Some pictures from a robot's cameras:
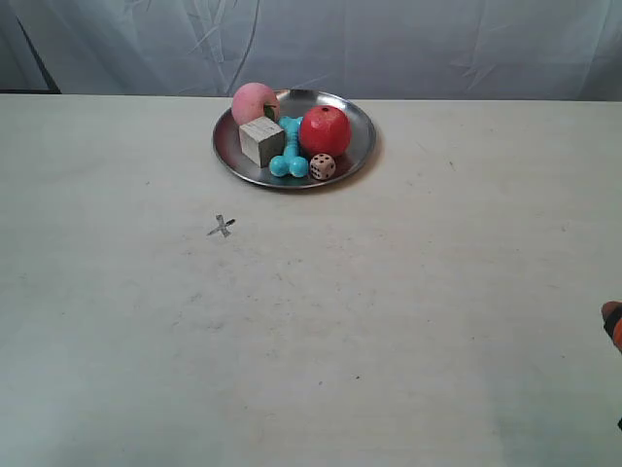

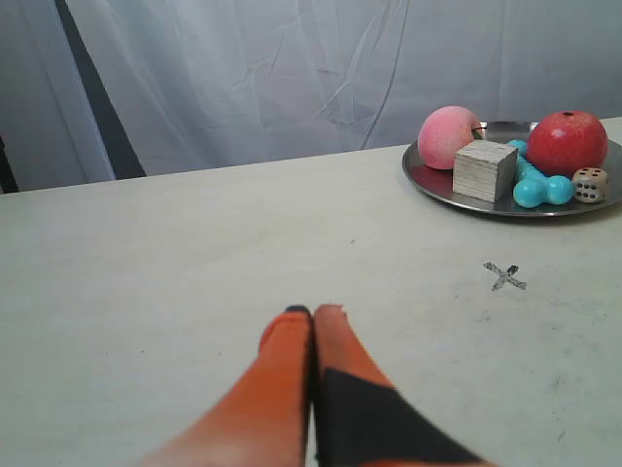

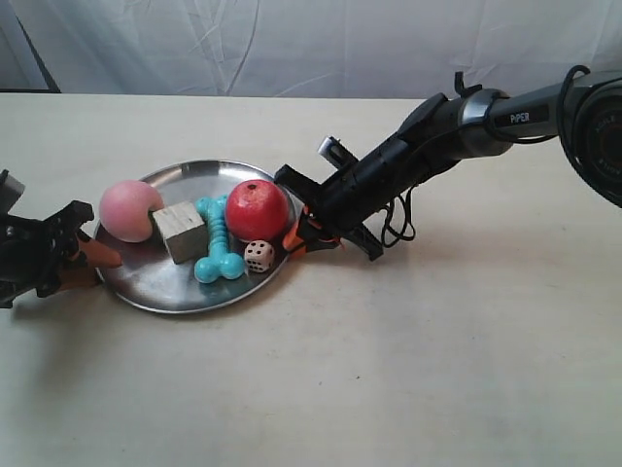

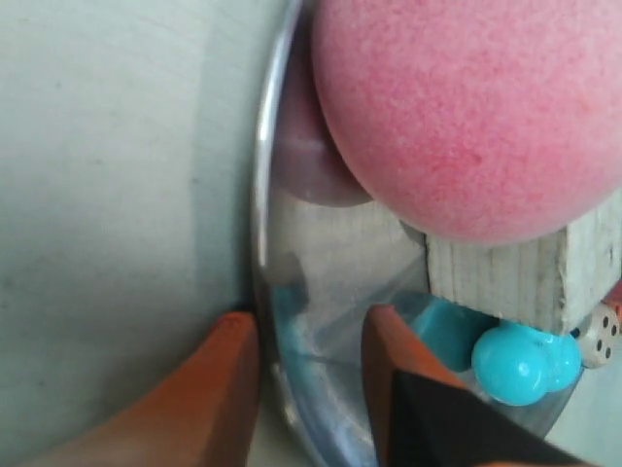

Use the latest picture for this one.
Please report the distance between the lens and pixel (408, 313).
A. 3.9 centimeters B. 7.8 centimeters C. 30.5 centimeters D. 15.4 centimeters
D
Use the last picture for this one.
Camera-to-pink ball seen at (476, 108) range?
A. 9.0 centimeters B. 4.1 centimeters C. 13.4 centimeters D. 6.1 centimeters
A
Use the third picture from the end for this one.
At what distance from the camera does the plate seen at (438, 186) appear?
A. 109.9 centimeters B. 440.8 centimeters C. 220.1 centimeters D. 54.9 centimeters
D
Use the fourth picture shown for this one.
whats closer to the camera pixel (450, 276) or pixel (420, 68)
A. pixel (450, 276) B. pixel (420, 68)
B
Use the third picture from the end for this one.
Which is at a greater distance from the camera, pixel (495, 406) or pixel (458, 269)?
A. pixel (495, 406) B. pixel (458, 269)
B
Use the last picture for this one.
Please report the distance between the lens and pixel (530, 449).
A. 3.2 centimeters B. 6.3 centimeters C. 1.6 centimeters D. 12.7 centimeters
B
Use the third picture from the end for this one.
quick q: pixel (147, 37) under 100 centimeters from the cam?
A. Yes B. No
A
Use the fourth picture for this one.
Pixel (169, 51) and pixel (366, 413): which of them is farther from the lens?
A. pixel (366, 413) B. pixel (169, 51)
A
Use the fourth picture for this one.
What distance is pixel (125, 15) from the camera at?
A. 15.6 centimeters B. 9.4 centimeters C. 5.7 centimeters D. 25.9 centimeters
B
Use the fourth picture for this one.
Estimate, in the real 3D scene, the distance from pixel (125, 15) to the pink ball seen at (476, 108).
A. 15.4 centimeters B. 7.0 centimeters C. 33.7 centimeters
B
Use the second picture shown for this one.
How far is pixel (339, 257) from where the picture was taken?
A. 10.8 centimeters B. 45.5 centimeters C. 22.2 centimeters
B
